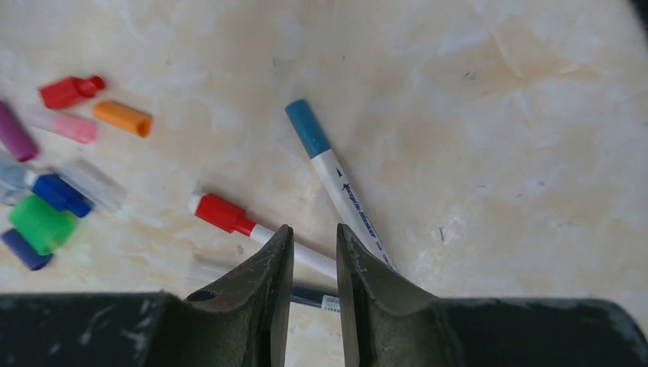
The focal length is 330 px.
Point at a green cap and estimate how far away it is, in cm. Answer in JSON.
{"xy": [46, 225], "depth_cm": 20.0}
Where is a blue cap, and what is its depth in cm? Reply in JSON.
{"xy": [306, 126], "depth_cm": 17.4}
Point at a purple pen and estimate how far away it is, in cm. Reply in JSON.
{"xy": [19, 143], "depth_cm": 20.0}
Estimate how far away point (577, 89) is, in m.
0.16
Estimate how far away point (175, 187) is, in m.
0.20
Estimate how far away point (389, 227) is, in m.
0.18
